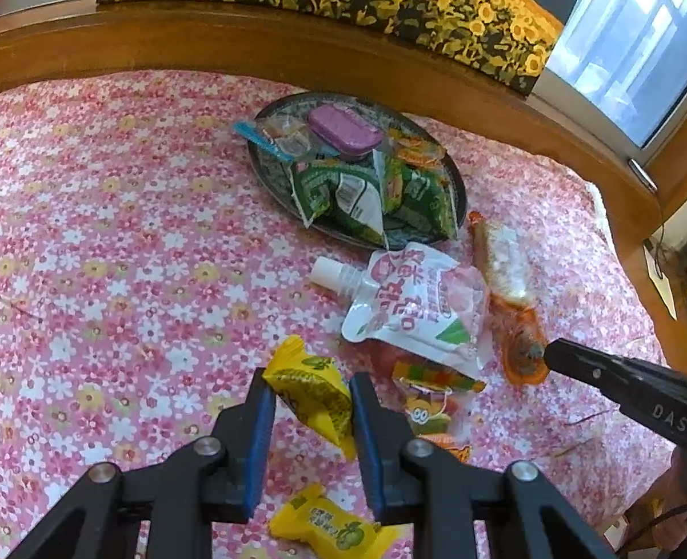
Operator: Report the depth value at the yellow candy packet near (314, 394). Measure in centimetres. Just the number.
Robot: 10.7
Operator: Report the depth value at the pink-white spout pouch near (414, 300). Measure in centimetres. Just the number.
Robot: 16.6
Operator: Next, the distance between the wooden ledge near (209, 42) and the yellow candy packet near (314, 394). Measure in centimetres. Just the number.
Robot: 28.0
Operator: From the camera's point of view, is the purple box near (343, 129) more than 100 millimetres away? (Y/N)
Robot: Y
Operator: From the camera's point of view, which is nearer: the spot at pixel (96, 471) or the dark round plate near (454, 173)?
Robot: spot at pixel (96, 471)
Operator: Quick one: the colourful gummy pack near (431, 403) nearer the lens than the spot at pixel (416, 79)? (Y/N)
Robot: Y
